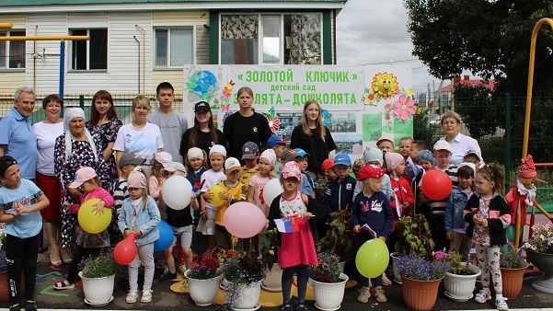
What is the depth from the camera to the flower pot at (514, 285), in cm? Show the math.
Edge pixels: (513, 268), (513, 299)
True size parallel to the image plane ~ 29.6 cm
Size in pixels = 299 - 268 = 31 px
Focal length ~ 490 px
Depth = focal length * true size / size in pixels = 490 * 29.6 / 31 = 467.9 cm
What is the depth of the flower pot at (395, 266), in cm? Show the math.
Edge pixels: (393, 252), (397, 283)
True size parallel to the image plane ~ 31.7 cm
Size in pixels = sqrt((397 - 393)**2 + (283 - 252)**2) = 31 px
Depth = focal length * true size / size in pixels = 490 * 31.7 / 31 = 501.1 cm
